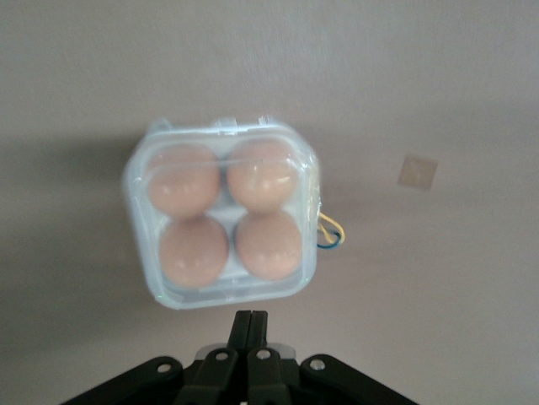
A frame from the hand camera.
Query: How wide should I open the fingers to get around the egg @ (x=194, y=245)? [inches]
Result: about 1.6in
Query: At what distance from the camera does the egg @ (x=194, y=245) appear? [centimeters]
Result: about 18.8cm
